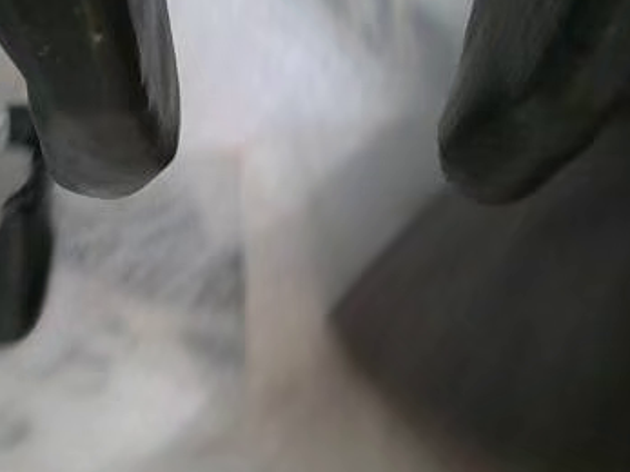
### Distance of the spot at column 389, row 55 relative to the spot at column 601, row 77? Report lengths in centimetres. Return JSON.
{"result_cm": 62.0}

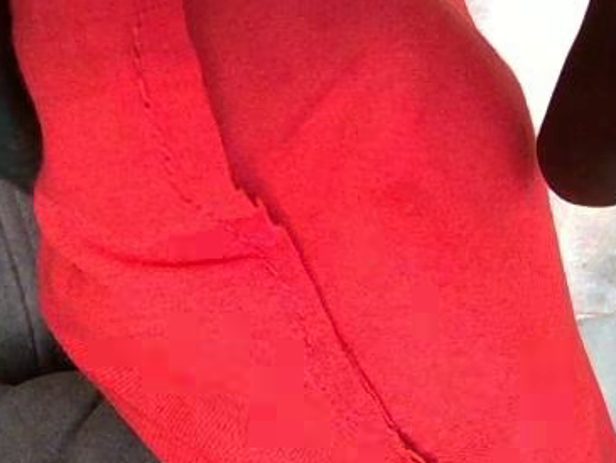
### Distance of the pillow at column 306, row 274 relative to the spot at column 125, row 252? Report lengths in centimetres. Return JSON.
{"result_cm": 2.1}

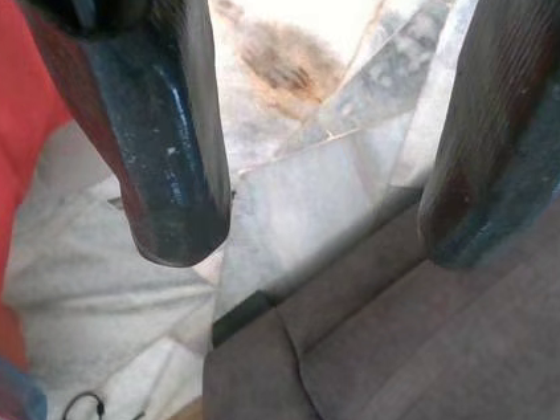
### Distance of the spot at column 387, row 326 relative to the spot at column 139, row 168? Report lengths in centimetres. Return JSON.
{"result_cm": 71.2}

